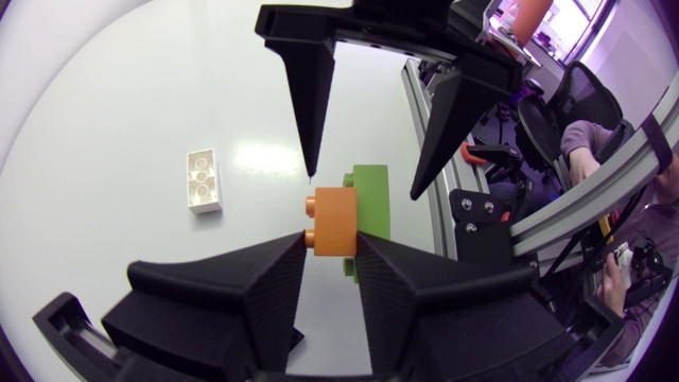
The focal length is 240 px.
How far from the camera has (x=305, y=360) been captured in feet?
0.55

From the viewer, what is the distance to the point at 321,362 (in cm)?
17.0

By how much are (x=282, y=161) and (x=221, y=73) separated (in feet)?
0.63

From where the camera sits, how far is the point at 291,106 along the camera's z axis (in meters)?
0.32

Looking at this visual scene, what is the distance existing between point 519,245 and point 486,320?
185mm

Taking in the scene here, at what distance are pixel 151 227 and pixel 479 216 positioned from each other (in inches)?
14.06

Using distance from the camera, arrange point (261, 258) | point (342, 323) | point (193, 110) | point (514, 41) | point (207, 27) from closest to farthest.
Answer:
point (261, 258)
point (342, 323)
point (193, 110)
point (207, 27)
point (514, 41)

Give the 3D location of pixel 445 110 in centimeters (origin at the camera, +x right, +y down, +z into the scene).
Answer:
(6.1, -3.2, 11.3)

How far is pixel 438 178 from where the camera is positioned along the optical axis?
0.27 m

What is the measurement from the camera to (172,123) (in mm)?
265

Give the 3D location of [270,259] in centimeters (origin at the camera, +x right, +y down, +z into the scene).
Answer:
(-1.8, 2.6, 6.9)

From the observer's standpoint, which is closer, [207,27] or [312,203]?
[312,203]

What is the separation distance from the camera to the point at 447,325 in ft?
0.12

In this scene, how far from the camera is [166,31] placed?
379 mm

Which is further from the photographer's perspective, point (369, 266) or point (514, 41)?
point (514, 41)

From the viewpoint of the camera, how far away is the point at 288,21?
108mm

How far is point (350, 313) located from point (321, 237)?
13.2cm

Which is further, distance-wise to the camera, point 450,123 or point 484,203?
point 484,203

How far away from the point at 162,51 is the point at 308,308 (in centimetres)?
48.8

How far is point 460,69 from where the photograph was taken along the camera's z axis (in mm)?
101

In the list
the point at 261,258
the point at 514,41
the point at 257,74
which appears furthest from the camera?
the point at 514,41

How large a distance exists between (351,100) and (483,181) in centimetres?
22.1

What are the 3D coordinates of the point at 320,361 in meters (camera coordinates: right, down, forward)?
(-0.007, 0.172, 0.171)
